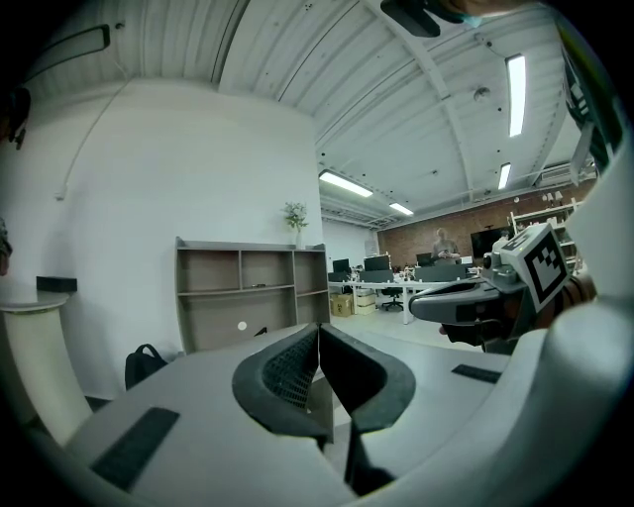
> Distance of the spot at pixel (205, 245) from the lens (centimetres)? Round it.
78 cm
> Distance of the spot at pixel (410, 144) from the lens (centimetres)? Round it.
207 cm
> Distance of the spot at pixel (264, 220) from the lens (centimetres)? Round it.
103 cm
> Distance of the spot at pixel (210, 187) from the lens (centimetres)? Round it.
83 cm
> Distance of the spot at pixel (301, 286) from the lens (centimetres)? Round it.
110 cm
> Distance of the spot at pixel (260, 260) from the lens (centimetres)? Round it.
96 cm
